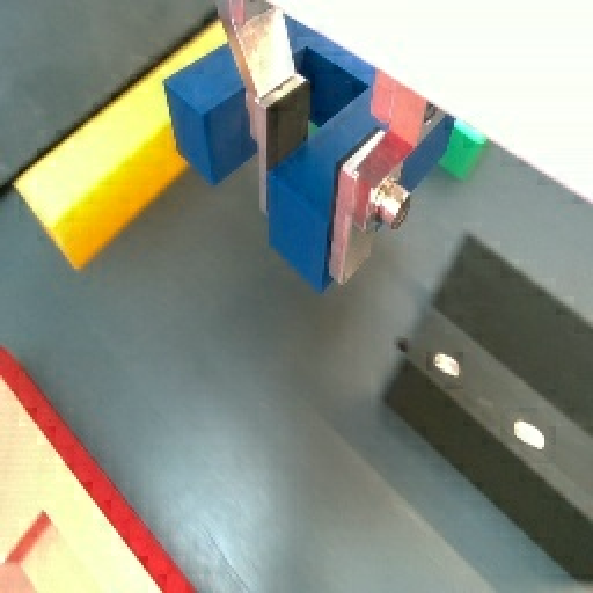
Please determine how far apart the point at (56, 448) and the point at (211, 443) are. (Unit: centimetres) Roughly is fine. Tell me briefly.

Around 8 cm, point to point.

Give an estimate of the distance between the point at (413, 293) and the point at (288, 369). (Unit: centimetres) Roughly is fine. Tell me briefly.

9 cm

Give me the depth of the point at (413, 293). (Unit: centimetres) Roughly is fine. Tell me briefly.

Somewhere near 24 cm.

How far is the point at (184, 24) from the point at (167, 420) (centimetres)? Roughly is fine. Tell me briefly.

roughly 27 cm

